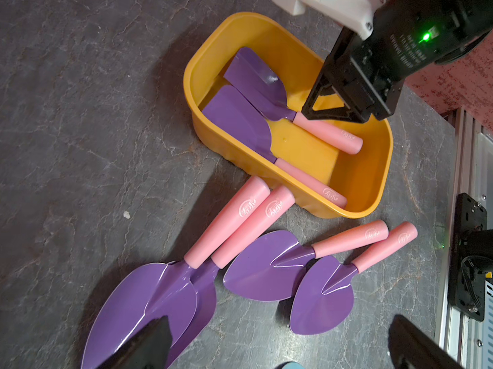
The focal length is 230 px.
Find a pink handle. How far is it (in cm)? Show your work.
Pixel: (254, 192)
Opposite edges: (189, 264), (263, 181)
Size in pixels = sqrt((263 - 189)^2 + (264 - 181)^2) = 111 px
Physical size: about 10.2 cm
Depth = focal length * physical size / size in pixels = 230 * 10.2 / 111 = 21.1 cm
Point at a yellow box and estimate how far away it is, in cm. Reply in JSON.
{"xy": [355, 175], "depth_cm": 31.6}
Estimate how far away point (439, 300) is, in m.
0.35
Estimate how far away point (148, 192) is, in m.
0.24
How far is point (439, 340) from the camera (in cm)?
33.0
